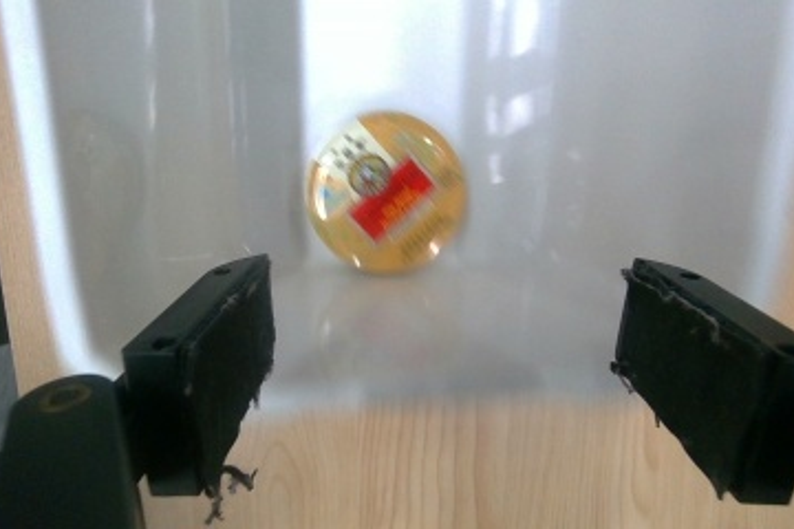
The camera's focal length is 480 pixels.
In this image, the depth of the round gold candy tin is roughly twenty-one centimetres.
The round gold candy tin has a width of seven centimetres.
